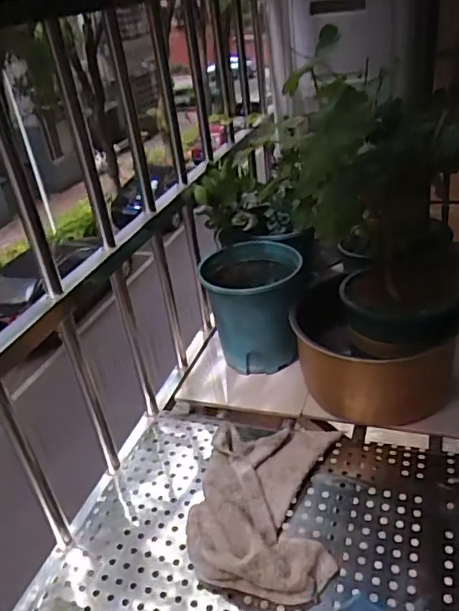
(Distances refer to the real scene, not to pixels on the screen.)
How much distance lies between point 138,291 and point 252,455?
0.313m

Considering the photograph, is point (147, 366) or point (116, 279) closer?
point (116, 279)

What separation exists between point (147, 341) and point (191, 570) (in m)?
0.370

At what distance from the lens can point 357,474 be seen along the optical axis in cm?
67.8

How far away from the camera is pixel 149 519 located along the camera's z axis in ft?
2.151

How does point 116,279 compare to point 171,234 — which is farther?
point 171,234

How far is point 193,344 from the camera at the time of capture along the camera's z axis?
0.955 m

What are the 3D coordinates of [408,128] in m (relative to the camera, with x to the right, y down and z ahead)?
(0.255, -0.251, 0.755)

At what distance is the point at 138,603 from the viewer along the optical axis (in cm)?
57.9

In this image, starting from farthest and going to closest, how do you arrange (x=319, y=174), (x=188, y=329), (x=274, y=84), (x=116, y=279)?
(x=274, y=84) → (x=188, y=329) → (x=116, y=279) → (x=319, y=174)

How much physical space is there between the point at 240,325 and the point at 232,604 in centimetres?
36.8

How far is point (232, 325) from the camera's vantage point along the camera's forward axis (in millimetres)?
809

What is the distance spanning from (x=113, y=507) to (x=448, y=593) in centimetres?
39.5

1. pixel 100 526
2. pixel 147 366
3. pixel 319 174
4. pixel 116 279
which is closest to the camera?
pixel 319 174

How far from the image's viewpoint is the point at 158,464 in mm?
731

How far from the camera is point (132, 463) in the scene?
2.426 ft

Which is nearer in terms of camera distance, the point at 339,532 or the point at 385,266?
the point at 339,532

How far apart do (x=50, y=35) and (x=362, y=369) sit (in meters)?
0.504

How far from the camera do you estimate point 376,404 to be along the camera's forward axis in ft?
2.288

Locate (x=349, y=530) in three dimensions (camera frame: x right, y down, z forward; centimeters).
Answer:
(13.8, 25.9, 61.6)

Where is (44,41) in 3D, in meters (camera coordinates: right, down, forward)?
(-0.180, -0.257, 0.532)

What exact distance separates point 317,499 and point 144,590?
0.221m

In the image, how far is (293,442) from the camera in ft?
2.347
